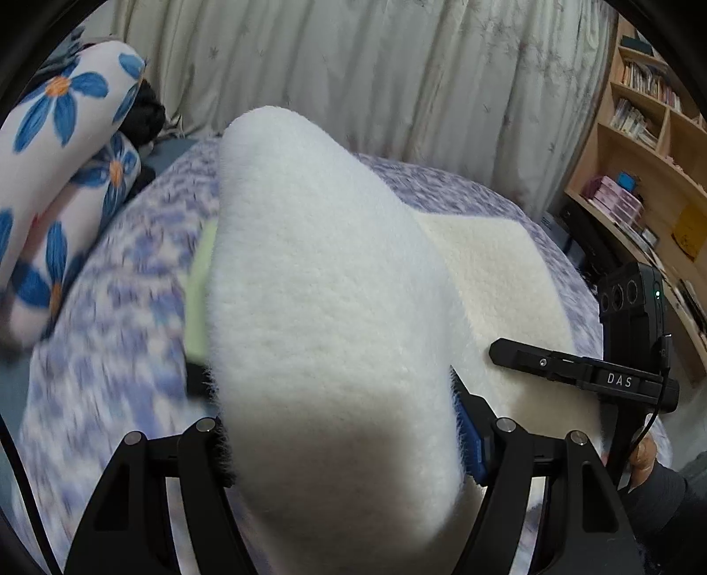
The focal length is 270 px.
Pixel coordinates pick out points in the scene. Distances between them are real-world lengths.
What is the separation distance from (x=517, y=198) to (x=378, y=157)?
30.18 inches

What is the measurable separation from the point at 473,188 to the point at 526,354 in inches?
42.77

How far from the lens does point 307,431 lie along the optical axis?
0.210 ft

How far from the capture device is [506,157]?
43.15 inches

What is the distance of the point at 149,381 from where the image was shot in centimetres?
25.6

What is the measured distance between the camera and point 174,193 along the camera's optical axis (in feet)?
1.686

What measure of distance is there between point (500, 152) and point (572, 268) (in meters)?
0.728

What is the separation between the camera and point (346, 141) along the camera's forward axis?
1075mm

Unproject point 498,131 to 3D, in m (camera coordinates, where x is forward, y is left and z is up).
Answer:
(1.007, -0.722, 0.833)

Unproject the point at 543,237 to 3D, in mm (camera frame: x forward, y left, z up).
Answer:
(910, -802, 263)

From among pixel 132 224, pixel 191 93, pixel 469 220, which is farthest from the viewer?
pixel 191 93

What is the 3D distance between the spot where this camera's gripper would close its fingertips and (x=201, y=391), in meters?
0.220

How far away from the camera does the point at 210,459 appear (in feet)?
0.203

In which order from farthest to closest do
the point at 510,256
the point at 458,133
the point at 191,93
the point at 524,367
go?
the point at 458,133 → the point at 191,93 → the point at 510,256 → the point at 524,367

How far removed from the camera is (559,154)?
92.6 cm

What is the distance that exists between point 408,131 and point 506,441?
4.277 ft

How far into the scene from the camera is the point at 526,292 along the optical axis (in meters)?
0.174

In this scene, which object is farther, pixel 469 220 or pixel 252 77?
pixel 252 77

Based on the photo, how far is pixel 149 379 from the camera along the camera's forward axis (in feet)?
0.845

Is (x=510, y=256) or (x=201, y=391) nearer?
(x=510, y=256)

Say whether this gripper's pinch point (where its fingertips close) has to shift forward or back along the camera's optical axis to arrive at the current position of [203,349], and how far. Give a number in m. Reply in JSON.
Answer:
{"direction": "forward", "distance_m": 0.147}

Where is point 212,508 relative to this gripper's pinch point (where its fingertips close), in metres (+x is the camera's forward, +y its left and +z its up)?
(-0.088, 0.032, -0.013)

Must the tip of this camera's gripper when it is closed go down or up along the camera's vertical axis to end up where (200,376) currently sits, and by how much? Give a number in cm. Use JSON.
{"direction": "down", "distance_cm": 5.0}

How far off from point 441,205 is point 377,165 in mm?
303

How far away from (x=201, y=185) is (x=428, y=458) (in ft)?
2.345

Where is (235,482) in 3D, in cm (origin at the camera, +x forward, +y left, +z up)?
(6.2, 3.5, -5.4)
